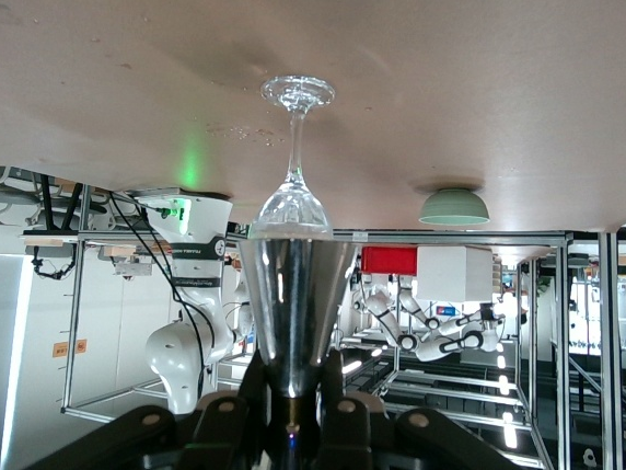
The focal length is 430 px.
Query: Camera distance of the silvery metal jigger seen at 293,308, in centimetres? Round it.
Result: 13
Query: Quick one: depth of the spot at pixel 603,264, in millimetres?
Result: 1247
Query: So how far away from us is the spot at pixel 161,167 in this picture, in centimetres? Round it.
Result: 72
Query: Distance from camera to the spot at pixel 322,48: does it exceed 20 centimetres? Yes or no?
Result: yes
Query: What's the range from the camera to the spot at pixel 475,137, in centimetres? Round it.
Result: 50
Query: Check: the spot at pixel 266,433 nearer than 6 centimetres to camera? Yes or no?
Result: no
